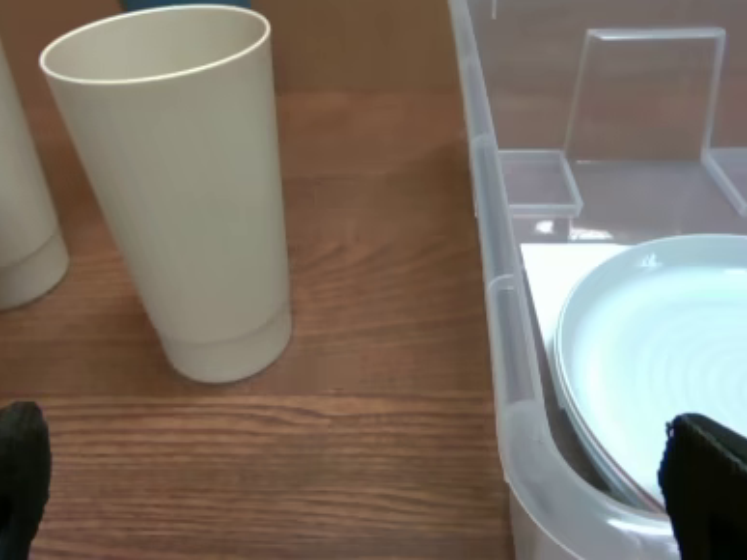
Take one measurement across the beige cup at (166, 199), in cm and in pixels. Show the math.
True size ≈ 17.4 cm
Opposite edges: (152, 10), (180, 372)
Size in the image = sqrt((180 - 152)^2 + (372 - 10)^2) = 363 px
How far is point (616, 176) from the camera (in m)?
0.449
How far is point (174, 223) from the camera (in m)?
0.250
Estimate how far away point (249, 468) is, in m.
0.275
